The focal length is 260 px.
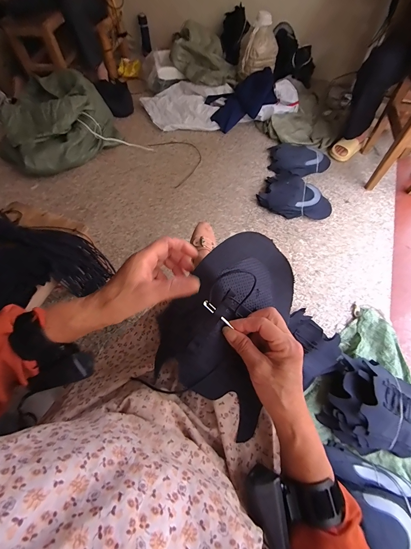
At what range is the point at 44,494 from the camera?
0.179 meters

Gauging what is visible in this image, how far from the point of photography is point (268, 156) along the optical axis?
51.91 inches

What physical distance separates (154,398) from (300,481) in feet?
0.588

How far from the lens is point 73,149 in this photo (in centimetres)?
117.8

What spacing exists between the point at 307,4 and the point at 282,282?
2117 mm

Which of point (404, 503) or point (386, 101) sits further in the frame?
point (386, 101)

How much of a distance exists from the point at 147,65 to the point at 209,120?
0.492 metres

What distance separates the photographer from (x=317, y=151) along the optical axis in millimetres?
1293

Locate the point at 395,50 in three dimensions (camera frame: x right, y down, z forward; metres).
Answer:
(0.703, -0.829, 0.953)

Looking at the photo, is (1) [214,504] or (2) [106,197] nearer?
(1) [214,504]

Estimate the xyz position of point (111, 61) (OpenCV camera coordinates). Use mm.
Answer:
(-578, -1304, 1579)

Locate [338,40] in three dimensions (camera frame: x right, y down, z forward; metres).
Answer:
(0.842, -1.476, 1.623)

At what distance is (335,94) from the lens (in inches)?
60.43

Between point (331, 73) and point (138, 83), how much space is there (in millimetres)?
1191

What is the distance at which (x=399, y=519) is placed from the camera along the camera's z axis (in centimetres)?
56.5

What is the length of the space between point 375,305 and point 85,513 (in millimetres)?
1014

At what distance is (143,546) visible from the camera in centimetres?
17.1

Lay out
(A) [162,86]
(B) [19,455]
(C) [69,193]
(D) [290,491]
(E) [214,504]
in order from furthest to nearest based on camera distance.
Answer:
(A) [162,86] → (C) [69,193] → (D) [290,491] → (E) [214,504] → (B) [19,455]

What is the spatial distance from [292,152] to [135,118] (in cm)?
91.0

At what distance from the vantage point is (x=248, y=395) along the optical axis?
1.073 feet

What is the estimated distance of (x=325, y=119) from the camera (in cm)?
138.8

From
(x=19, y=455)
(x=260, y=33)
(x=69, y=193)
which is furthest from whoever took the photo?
(x=260, y=33)

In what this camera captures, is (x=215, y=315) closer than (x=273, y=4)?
Yes
